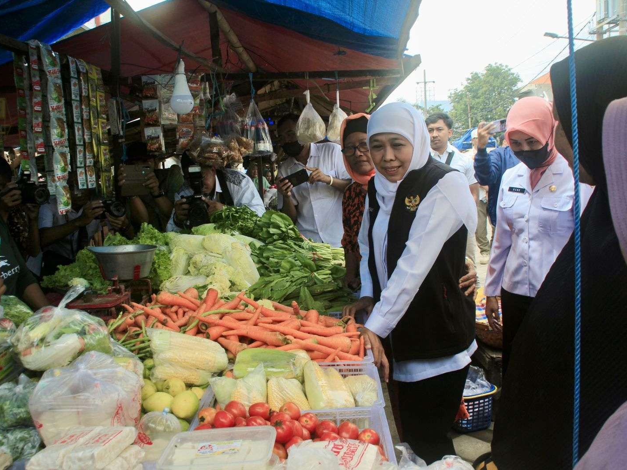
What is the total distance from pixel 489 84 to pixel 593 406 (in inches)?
2170

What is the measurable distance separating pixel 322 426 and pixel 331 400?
0.68ft

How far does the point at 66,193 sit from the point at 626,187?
3423 millimetres

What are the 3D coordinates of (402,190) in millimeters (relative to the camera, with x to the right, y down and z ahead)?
(449, -228, 2278)

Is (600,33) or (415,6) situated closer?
(415,6)

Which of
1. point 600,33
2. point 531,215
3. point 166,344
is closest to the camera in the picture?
point 166,344

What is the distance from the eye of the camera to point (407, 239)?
223 cm

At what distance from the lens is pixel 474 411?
3459mm

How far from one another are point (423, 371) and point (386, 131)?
1224 millimetres

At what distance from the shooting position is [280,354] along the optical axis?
2206 millimetres

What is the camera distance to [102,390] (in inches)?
57.5

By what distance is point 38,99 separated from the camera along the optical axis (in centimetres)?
302

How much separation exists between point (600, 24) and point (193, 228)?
56.3 ft

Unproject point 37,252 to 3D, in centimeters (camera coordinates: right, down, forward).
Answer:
(-243, 15, 386)

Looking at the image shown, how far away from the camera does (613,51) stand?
1.39m

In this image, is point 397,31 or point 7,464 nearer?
point 7,464

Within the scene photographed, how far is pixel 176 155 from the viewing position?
6.04 metres

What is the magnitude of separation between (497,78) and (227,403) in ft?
180

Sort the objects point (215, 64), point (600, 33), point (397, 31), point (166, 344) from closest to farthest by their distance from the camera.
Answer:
point (166, 344)
point (397, 31)
point (215, 64)
point (600, 33)

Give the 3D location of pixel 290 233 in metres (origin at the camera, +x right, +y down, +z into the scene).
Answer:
(-0.23, -0.01, 4.38)

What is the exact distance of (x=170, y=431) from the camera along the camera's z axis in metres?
1.66

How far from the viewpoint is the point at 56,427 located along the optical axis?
1.41 metres

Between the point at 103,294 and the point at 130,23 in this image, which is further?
the point at 130,23
